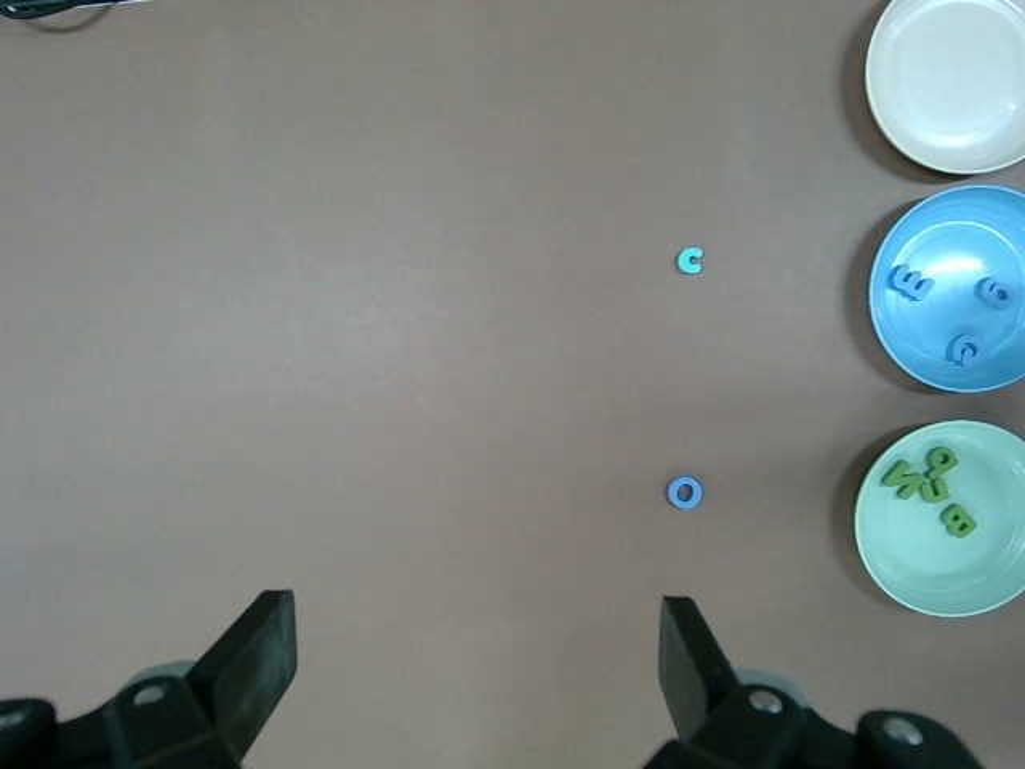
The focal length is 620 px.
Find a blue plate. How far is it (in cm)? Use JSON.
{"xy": [948, 273], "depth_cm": 61.1}
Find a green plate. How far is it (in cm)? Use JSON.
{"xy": [937, 569], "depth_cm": 63.3}
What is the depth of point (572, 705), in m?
0.66
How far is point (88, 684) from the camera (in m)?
0.67
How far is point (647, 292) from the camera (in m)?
0.63
